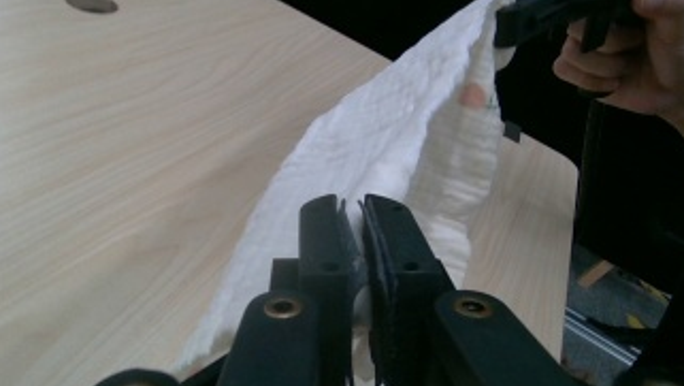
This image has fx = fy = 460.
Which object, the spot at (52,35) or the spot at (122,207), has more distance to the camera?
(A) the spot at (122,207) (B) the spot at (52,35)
(B)
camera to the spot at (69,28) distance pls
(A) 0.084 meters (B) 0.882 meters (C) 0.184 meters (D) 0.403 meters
(D)
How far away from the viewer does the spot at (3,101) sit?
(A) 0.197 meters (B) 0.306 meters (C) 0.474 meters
(B)
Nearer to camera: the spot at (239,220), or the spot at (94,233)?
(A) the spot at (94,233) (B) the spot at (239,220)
(A)
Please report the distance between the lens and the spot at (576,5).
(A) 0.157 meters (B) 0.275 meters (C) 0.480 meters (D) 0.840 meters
(B)
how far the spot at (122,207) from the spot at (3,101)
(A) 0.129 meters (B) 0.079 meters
(A)
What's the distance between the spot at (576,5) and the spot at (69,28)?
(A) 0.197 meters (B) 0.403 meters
(B)
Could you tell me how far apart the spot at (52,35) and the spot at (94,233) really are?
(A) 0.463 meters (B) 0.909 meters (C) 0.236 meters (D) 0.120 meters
(C)
